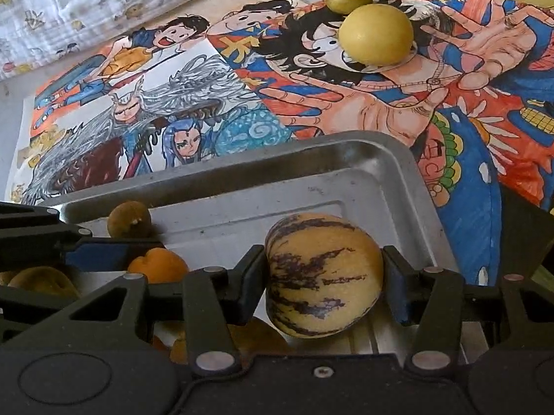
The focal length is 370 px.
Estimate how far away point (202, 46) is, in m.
0.376
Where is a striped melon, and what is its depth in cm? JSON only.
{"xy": [326, 263], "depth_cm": 11.9}
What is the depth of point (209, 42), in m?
0.380
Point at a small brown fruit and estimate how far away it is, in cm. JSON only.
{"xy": [129, 219], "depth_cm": 19.8}
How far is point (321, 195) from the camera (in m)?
0.214
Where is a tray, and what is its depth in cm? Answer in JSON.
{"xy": [216, 208], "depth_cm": 22.0}
